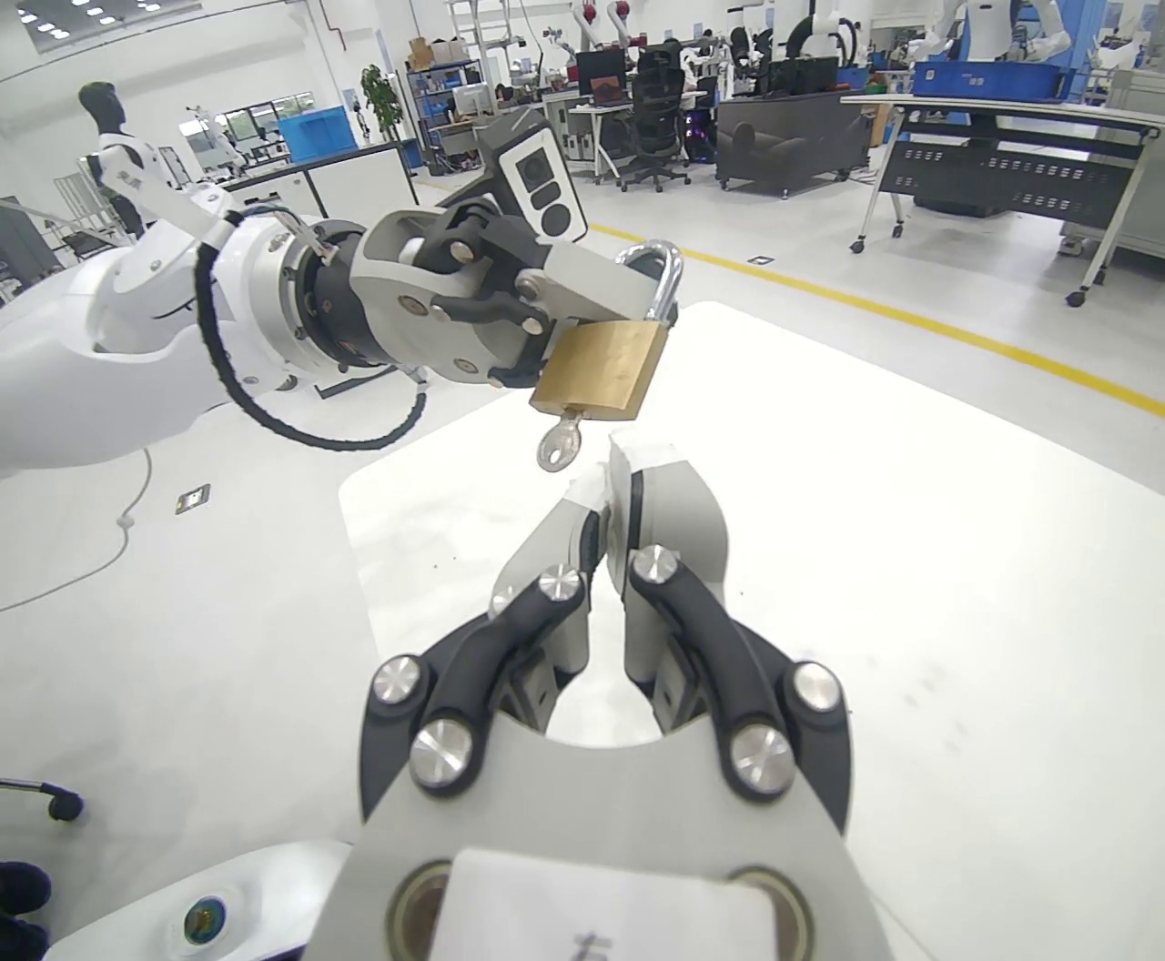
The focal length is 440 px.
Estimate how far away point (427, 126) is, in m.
5.153
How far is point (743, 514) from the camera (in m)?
0.392
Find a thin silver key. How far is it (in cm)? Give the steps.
Location: (560, 445)
Opposite edges: (540, 467), (578, 426)
Apparent size = √((578 − 540)² + (467 − 426)²) = 56 px
Physical size ≈ 2.0 cm
Distance = focal length × physical size / apparent size = 440 × 2.0 / 56 = 15.7 cm
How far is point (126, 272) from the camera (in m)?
0.198
